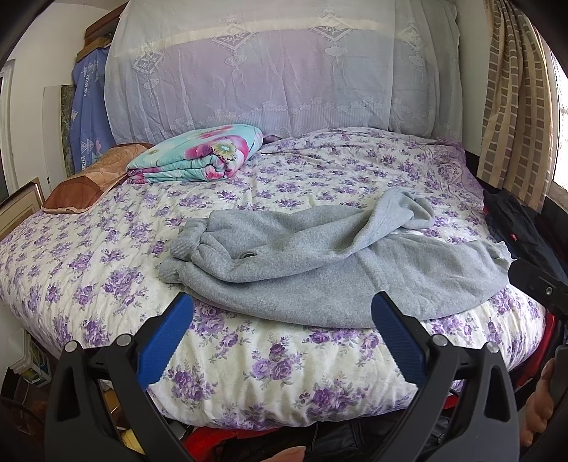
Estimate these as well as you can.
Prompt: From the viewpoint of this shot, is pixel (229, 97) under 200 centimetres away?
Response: yes

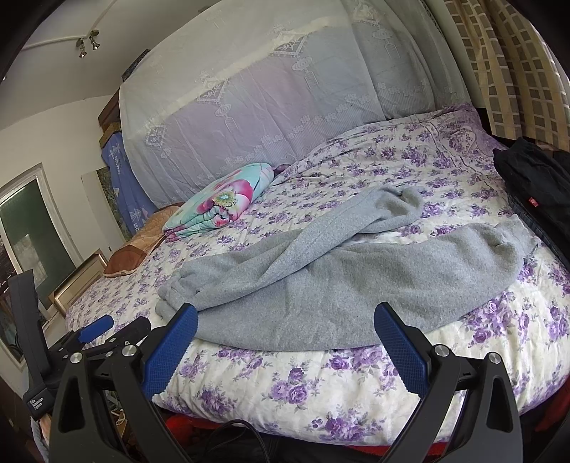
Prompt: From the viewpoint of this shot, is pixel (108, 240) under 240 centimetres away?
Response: yes

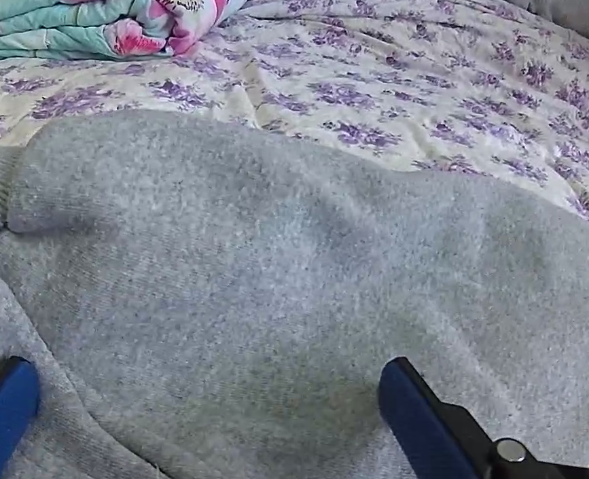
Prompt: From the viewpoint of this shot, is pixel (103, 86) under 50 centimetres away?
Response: yes

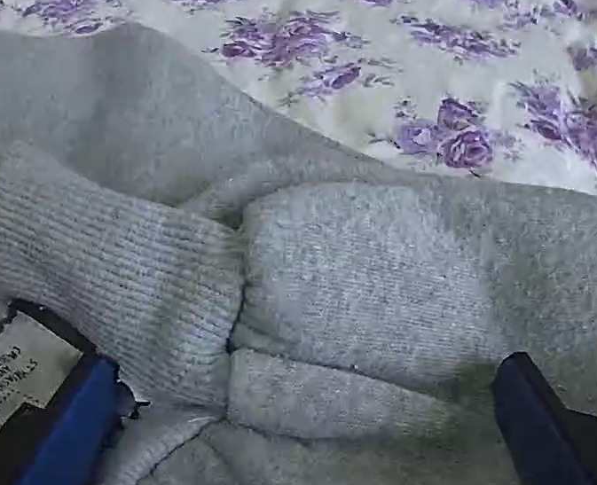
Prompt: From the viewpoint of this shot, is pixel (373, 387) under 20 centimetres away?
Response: yes

